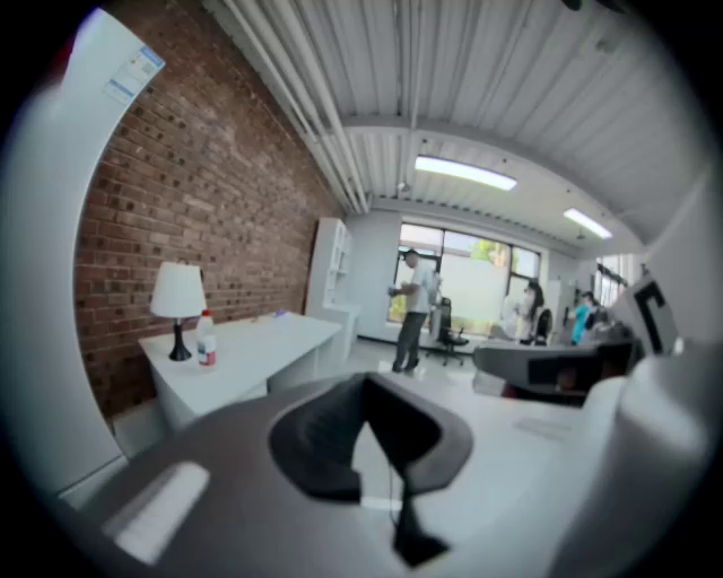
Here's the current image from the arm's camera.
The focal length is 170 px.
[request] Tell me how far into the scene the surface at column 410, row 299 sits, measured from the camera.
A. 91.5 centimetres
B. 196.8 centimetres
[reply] B. 196.8 centimetres
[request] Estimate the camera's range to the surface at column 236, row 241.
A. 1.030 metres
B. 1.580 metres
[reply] A. 1.030 metres
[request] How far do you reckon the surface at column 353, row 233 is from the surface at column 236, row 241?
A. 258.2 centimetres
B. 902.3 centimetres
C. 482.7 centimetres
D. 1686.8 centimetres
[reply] A. 258.2 centimetres
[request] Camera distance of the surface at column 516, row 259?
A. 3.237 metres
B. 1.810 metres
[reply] A. 3.237 metres
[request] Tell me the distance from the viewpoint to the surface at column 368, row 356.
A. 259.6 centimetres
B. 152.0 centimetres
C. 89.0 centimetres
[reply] A. 259.6 centimetres
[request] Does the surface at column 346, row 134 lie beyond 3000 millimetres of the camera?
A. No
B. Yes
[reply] A. No
